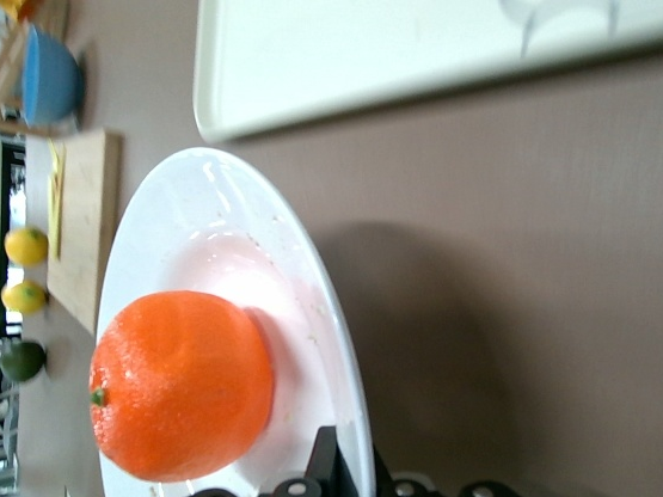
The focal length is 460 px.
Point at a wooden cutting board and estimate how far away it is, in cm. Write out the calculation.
Position in the image: (93, 154)
Edge pixels: (77, 319), (89, 133)
Apparent span = sqrt((89 - 77)^2 + (319 - 133)^2) = 186 px
Actual span: about 24.8 cm
Depth = focal length * actual span / apparent span = 460 * 24.8 / 186 = 61.3 cm
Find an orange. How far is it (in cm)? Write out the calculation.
Position in the image: (180, 373)
Edge pixels: (181, 290), (181, 479)
Apparent span = 479 - 290 = 189 px
Actual span: about 7.0 cm
Depth = focal length * actual span / apparent span = 460 * 7.0 / 189 = 17.0 cm
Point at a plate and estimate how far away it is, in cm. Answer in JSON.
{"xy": [207, 226], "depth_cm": 19.8}
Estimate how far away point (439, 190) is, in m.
0.196
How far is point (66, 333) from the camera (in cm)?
74.3
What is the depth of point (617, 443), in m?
0.144
